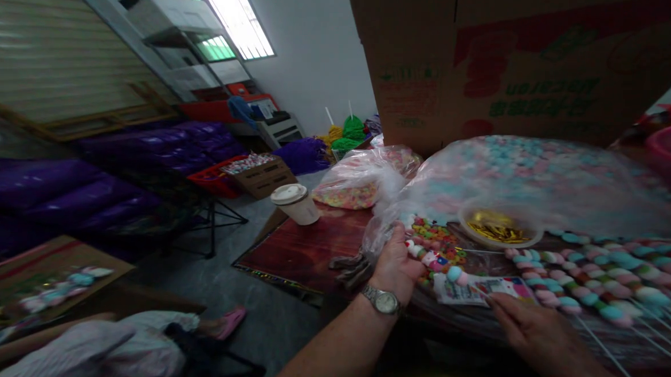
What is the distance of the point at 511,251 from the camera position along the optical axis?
0.29m

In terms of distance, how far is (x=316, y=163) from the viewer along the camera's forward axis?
2.15 m

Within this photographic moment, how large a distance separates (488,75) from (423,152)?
358mm

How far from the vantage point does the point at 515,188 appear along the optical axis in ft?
1.16

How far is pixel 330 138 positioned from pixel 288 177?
2.464ft

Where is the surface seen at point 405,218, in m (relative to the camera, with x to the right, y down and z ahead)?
(0.166, 0.097, 0.415)

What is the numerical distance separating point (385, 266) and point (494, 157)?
46.8cm

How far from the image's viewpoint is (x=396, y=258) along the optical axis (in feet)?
0.83

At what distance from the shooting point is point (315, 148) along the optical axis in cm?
215.3

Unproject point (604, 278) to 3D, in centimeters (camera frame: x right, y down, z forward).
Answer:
(43.4, 20.1, 19.8)

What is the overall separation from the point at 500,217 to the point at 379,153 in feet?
1.54

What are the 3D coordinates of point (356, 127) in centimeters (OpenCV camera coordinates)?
(23.1, -85.9, 194.8)

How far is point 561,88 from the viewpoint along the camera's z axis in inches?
12.28

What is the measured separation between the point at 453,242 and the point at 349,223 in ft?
0.91

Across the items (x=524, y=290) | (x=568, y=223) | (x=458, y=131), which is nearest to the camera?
(x=524, y=290)

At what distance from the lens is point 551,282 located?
0.759 feet

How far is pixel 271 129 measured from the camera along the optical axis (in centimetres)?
241.4

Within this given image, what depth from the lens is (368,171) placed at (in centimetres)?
52.8

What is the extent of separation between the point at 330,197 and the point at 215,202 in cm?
120.0

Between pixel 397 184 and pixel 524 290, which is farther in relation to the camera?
pixel 397 184

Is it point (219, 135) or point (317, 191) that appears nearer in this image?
point (317, 191)

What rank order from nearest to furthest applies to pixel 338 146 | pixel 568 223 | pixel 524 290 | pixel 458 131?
pixel 524 290 < pixel 568 223 < pixel 458 131 < pixel 338 146

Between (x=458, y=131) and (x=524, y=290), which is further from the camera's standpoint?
(x=458, y=131)
